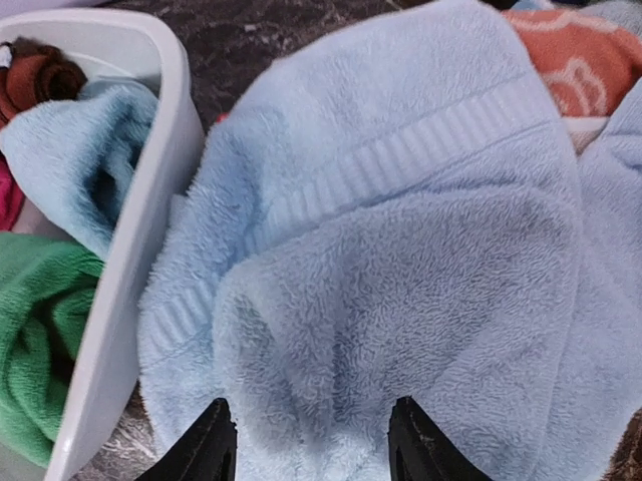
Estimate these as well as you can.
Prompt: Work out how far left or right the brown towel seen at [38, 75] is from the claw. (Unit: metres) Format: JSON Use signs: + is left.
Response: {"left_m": 0.19}

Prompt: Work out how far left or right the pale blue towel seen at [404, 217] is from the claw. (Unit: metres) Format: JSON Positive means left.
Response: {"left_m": -0.03}

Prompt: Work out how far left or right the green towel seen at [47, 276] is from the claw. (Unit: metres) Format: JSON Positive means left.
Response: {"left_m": 0.10}

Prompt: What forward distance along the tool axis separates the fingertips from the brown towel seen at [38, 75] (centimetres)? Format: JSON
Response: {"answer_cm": 14}

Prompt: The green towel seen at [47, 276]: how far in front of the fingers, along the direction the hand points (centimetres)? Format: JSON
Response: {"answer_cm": 3}

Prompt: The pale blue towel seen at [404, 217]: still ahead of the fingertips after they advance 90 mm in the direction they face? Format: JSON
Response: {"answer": false}

